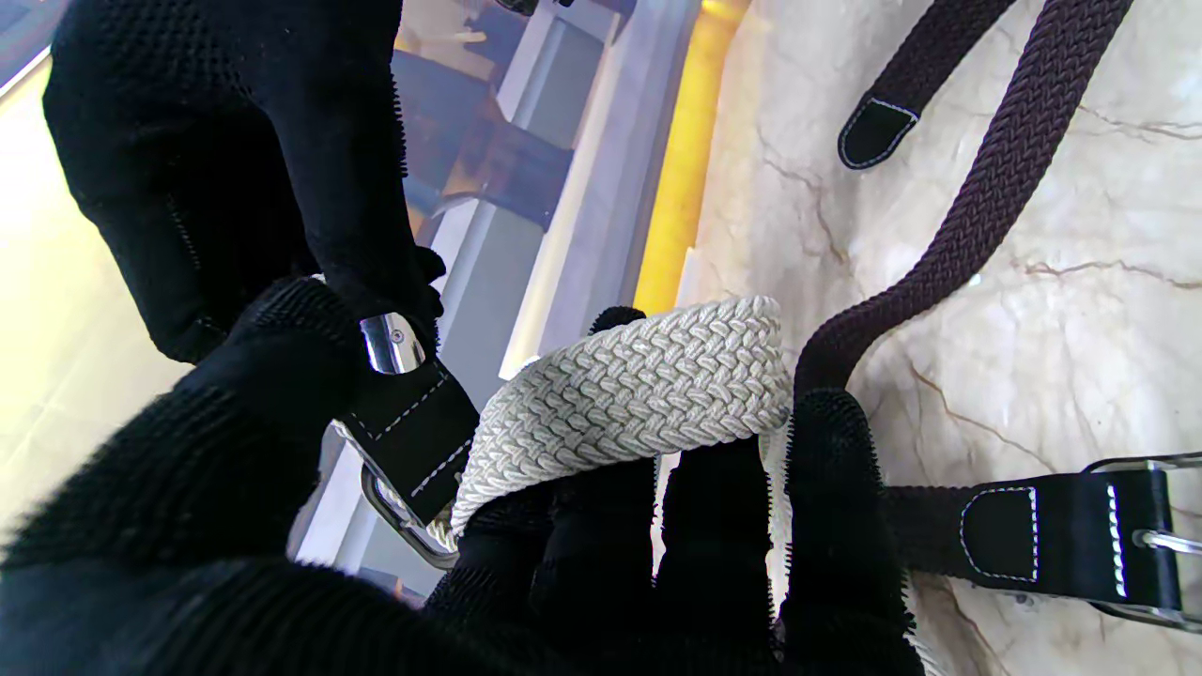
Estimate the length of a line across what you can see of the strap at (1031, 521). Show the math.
Physical size ≈ 3.2 cm
Opposite edges: (1029, 479), (1035, 593)
Apparent size = √((1035 − 1029)² + (593 − 479)²) = 114 px
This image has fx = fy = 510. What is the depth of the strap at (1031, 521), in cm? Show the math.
Distance from the camera = focal length × physical size ÷ apparent size = 510 × 3.2 ÷ 114 = 14.3 cm
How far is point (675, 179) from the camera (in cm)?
64.3
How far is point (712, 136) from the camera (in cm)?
68.6
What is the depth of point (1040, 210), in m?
0.19
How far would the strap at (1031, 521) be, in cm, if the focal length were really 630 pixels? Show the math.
Distance from the camera = focal length × physical size ÷ apparent size = 630 × 3.2 ÷ 114 = 17.7 cm
